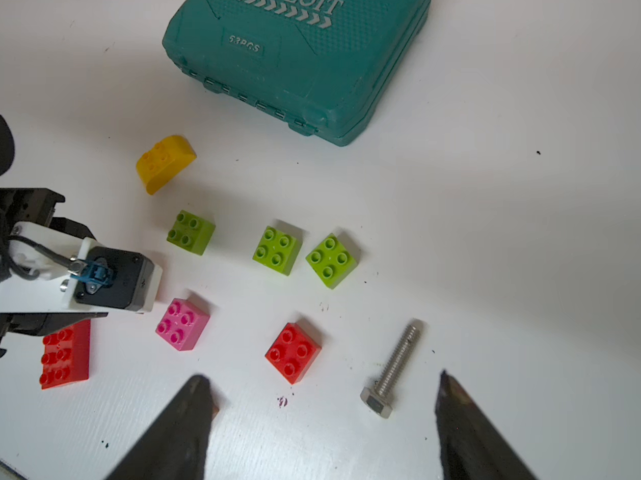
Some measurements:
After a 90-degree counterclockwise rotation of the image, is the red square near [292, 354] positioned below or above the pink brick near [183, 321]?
above
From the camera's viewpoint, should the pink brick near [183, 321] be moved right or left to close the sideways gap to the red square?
right
